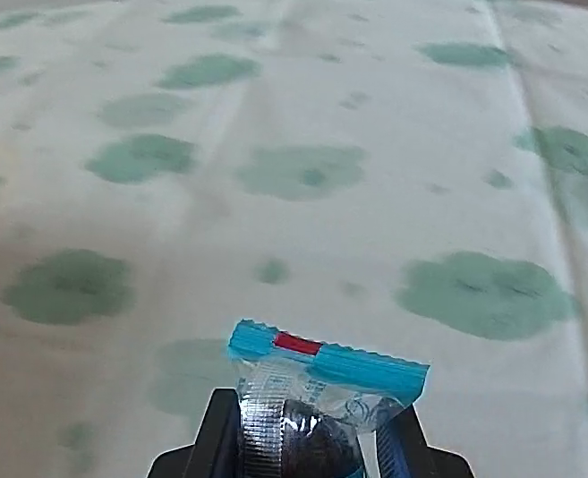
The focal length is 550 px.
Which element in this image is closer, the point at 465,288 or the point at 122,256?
the point at 465,288

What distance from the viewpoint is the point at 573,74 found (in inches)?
13.33

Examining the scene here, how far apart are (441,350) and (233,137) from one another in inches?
6.75

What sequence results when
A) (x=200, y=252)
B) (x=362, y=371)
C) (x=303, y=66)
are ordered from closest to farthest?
(x=362, y=371), (x=200, y=252), (x=303, y=66)

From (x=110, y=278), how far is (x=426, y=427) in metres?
0.148

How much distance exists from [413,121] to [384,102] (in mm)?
26

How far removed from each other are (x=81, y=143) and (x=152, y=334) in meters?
0.163

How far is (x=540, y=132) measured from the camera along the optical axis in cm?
29.0

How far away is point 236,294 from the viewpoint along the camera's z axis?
22.4 cm

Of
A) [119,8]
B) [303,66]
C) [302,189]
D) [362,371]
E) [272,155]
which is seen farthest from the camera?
[119,8]

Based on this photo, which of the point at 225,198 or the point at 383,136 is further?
the point at 383,136

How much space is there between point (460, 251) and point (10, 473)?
0.203 m

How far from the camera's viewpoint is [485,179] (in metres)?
0.264

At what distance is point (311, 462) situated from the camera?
10.0cm

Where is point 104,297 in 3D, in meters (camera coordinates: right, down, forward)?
(-0.082, 0.025, 0.229)

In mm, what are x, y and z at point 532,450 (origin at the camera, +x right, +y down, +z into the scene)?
(80, 71, 163)

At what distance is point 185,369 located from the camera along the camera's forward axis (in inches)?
7.88

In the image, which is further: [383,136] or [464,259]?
[383,136]

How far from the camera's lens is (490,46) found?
1.215 ft

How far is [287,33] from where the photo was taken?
0.405 meters

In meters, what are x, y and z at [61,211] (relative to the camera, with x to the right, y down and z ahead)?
(-0.123, -0.015, 0.274)

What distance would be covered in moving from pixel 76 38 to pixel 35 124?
0.148 meters

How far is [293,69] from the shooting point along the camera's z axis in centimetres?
36.0
